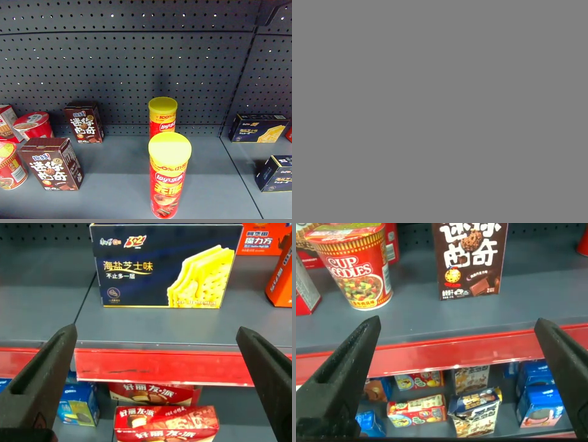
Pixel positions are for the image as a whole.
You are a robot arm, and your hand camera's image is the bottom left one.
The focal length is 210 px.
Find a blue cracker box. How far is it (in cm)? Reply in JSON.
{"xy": [167, 264], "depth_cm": 25.5}
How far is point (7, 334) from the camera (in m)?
0.266
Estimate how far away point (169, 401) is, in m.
0.586
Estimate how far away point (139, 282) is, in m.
0.272
